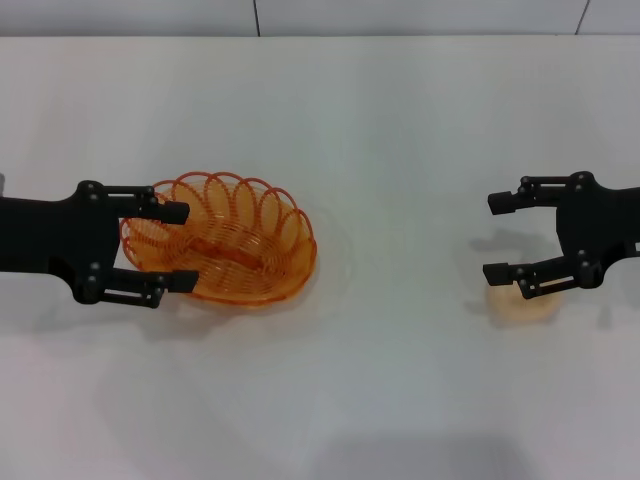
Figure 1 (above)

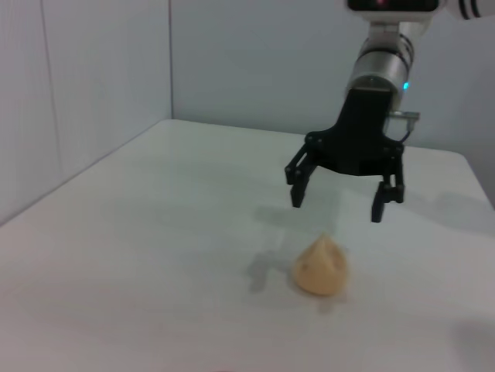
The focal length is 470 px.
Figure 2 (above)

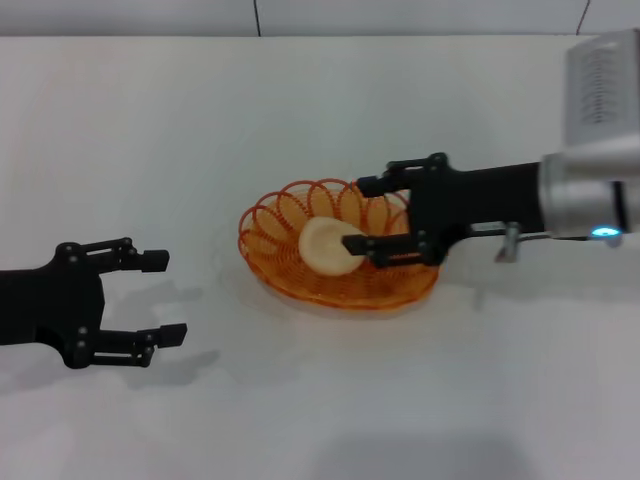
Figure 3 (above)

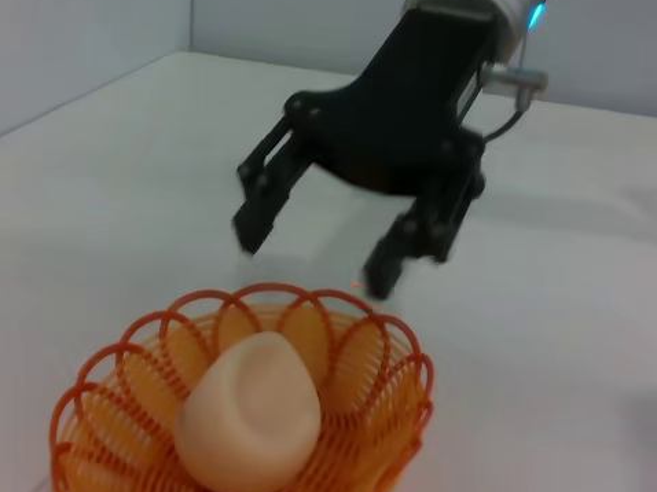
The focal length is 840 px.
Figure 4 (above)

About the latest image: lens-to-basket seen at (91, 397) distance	13in
